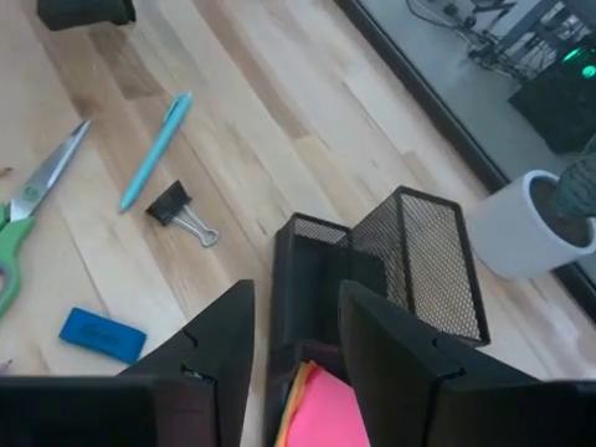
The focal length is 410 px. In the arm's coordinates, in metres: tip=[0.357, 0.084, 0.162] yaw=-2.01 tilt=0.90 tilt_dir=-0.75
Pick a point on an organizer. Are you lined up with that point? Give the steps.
Organizer: at (414, 255)
Spot straight below the gripper: (174, 377)
Error right in the image ≈ 0.141 m
Error up in the image ≈ 0.076 m
Image right, in the arm's axes = (cos(yaw), sin(yaw)) = (cos(-2.01), sin(-2.01)) = (-0.425, -0.905)
Image up, in the arm's axes = (-sin(yaw), cos(yaw)) = (0.905, -0.425)
Move = error right × image right + error up × image up = 0.141 × (-0.425, -0.905) + 0.076 × (0.905, -0.425) = (0.009, -0.160) m
Goal = tip + move = (0.357, 0.084) + (0.009, -0.160) = (0.366, -0.076) m
Distance to move = √(0.009² + (-0.160)²) = 0.160 m
Lined up (within 0.02 m)? 0.160 ≥ 0.02, so no
